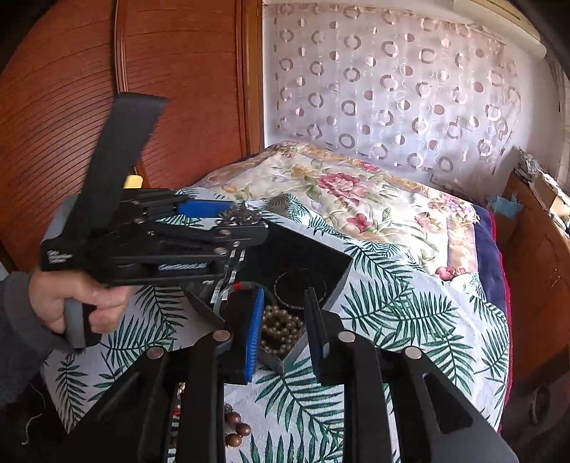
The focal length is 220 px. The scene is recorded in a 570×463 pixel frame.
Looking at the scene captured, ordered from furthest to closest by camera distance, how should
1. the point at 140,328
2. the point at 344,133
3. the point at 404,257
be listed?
the point at 344,133 > the point at 404,257 > the point at 140,328

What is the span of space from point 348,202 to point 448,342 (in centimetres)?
77.5

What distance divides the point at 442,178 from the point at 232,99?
1.751 meters

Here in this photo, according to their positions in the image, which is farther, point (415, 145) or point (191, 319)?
point (415, 145)

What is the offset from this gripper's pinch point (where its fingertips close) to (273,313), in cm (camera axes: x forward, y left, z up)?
(8.0, 1.2, -3.7)

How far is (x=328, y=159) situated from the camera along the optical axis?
4.059ft

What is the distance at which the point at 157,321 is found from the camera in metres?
0.215

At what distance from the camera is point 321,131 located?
1875 mm

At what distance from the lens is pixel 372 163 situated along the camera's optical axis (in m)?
1.806

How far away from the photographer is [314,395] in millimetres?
161

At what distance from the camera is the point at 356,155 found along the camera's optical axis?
6.042ft

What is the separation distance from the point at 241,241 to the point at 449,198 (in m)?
1.270

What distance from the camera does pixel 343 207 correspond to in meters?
0.872

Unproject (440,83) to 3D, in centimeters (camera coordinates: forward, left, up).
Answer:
(102.8, -120.6, 121.6)

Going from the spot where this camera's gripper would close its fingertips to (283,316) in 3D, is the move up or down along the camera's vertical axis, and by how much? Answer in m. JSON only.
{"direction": "down", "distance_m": 0.039}

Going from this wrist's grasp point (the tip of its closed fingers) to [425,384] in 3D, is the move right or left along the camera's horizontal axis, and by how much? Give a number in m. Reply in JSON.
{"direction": "right", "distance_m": 0.045}

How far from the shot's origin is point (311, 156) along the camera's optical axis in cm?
123.7

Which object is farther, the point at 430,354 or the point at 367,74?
the point at 367,74

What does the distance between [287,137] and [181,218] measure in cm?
201.2

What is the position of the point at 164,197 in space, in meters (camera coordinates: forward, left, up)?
(0.175, 0.109, 0.039)

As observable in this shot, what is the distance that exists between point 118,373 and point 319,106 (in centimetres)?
214.5

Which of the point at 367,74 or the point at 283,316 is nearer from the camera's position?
the point at 283,316

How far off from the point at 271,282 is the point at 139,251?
6.77 inches

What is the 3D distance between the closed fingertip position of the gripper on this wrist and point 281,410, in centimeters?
11.7

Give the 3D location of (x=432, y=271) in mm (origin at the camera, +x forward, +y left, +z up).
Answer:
(607, -494, -103)

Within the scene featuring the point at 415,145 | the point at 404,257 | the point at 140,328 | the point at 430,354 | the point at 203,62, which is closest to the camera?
the point at 430,354

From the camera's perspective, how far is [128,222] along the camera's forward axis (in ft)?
0.375
